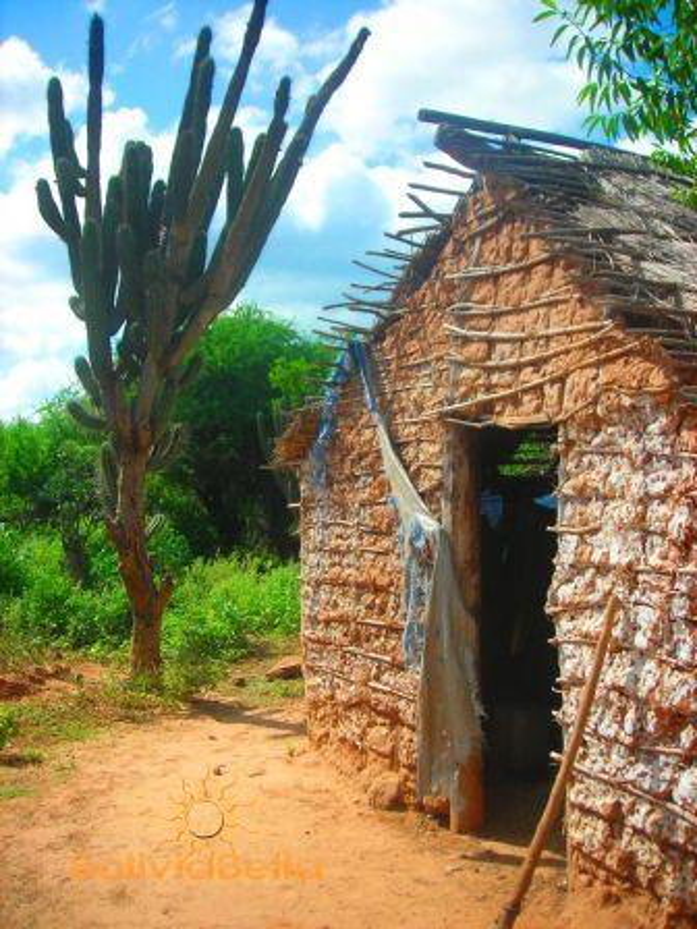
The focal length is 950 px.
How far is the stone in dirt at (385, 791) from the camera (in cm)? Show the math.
Edges: (387, 771), (387, 810)
Real size ≈ 25.0 cm
Size in the image = 810 - 771 = 39 px
Distance from the camera = focal length * real size / size in the image = 950 * 25.0 / 39 = 609.0 cm
